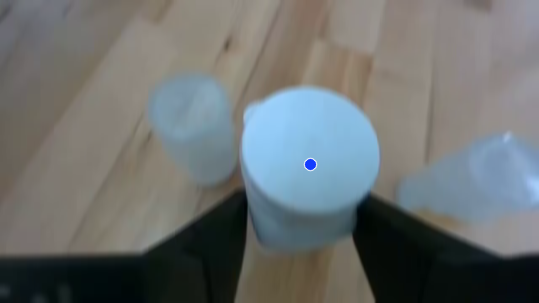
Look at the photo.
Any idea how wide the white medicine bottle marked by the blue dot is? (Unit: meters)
0.041 m.
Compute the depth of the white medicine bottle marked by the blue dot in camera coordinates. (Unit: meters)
0.079 m.
